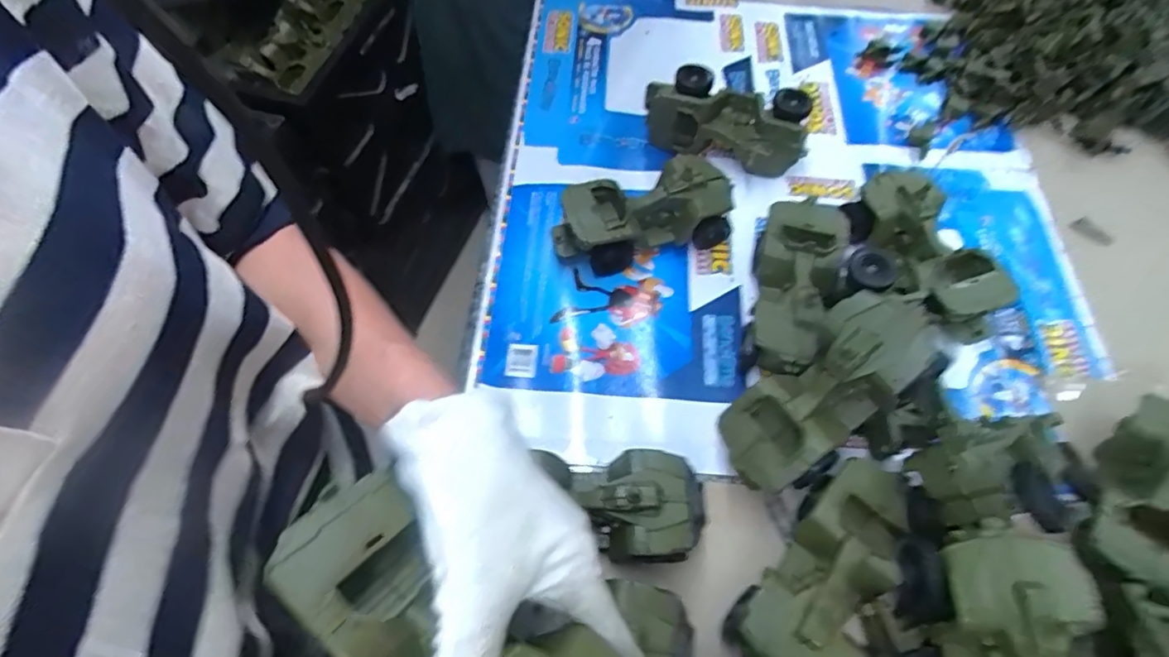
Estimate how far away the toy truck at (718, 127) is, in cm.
65.7
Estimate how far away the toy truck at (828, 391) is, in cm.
45.5
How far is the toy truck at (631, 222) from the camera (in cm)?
59.2
